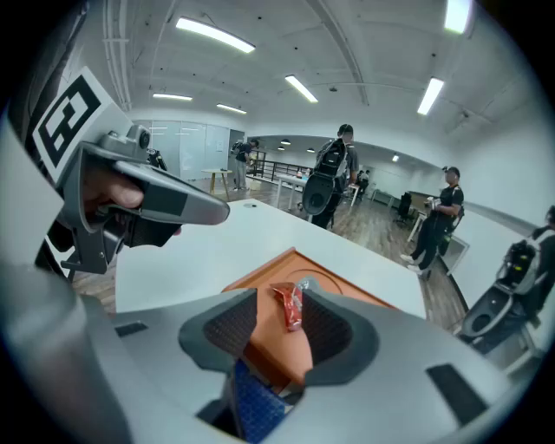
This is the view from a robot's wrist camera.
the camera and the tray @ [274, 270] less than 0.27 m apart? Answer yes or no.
yes
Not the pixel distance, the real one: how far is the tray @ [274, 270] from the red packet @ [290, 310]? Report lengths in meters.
about 0.06 m
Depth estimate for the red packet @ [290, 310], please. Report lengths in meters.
about 0.12 m
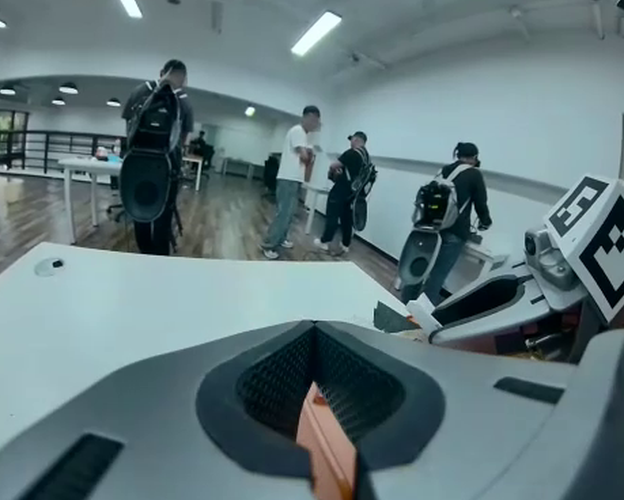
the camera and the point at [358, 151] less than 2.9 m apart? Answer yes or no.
yes
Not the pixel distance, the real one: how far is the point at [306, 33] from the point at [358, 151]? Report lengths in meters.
about 1.84 m
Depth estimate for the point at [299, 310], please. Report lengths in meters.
about 0.37 m
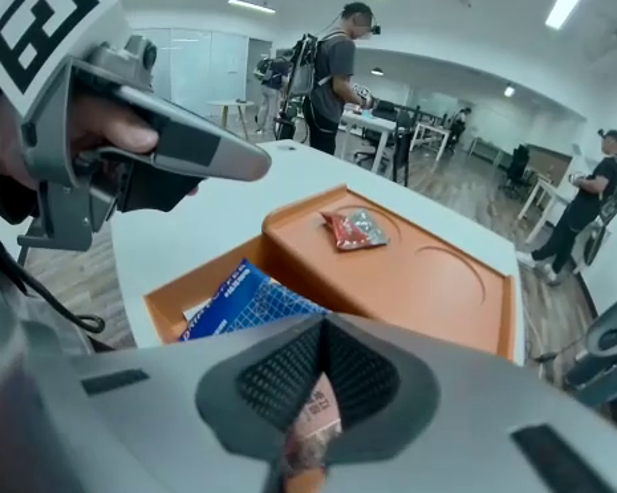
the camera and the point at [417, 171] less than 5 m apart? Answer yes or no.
yes
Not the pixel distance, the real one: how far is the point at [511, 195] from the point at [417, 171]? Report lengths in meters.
about 2.46 m
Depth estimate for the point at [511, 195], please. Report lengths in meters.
about 2.92 m
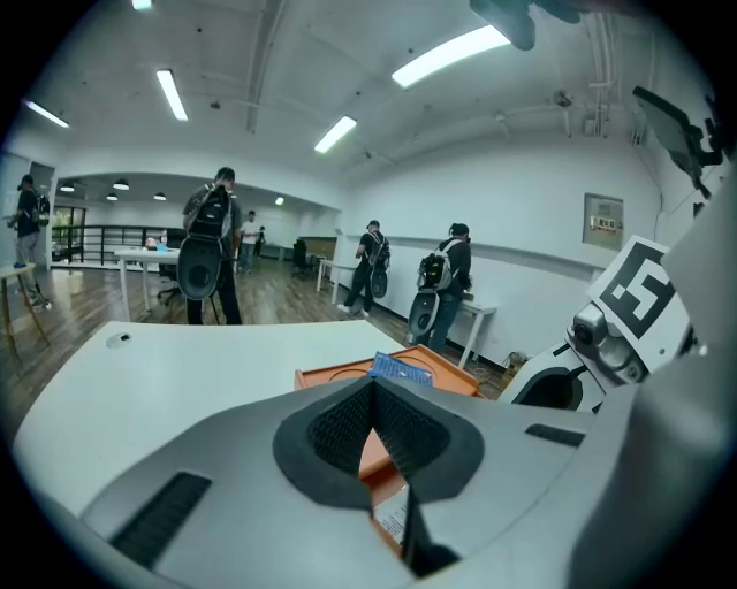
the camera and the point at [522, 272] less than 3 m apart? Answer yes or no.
yes
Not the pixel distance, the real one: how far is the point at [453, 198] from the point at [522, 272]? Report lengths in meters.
about 1.45 m
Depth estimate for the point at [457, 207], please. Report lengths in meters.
about 2.26 m
